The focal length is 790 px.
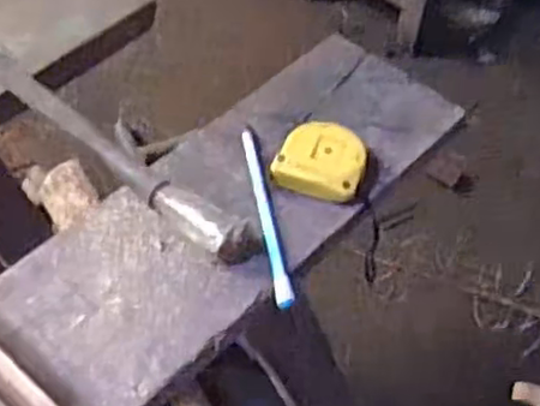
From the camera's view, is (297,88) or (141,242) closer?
(141,242)

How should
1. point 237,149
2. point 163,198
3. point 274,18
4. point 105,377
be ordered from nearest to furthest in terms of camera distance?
point 105,377, point 163,198, point 237,149, point 274,18

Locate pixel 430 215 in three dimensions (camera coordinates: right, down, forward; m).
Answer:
(0.227, 0.018, 1.122)

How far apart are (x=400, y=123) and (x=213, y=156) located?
0.145 m

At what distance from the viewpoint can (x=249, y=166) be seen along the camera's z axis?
56.1 cm

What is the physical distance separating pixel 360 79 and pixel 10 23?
0.286 metres

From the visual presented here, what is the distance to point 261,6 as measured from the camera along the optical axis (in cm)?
143.5

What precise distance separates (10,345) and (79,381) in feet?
0.162

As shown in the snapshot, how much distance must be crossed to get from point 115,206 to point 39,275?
0.072 m

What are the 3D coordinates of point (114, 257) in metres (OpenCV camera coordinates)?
(-0.102, 0.036, 0.515)

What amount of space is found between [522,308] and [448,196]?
0.196m

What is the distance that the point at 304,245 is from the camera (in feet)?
1.703

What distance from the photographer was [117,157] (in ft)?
1.778

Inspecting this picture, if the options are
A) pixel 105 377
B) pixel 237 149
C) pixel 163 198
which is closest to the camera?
pixel 105 377

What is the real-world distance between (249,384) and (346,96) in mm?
427

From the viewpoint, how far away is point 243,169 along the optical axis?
560mm

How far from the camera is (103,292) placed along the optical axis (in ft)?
1.636

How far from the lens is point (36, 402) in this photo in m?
0.415

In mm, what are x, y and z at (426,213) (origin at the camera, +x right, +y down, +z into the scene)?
(223, 15, 1124)

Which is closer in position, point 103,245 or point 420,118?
point 103,245

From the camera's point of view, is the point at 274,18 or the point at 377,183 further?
the point at 274,18

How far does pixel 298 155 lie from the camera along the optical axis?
54.6 cm

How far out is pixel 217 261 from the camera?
509mm
